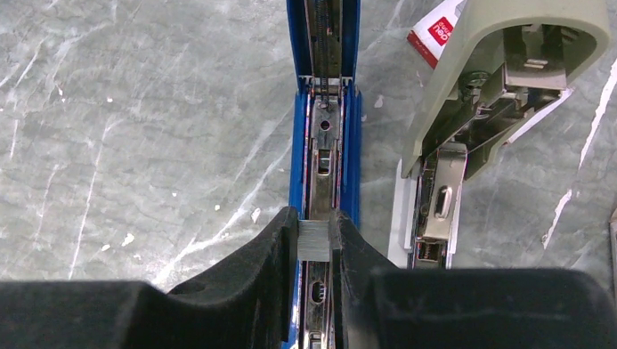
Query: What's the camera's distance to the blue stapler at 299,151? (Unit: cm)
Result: The picture puts the blue stapler at 299,151 at a depth of 17.9 centimeters.
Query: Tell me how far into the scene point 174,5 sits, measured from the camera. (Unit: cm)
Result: Judging by eye, point 174,5 is 19.9 centimeters from the camera.
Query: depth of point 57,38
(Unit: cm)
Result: Point 57,38 sits 20.5 centimeters from the camera.
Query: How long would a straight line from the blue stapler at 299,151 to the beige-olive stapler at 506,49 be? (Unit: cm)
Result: The distance from the blue stapler at 299,151 to the beige-olive stapler at 506,49 is 11.1 centimeters.
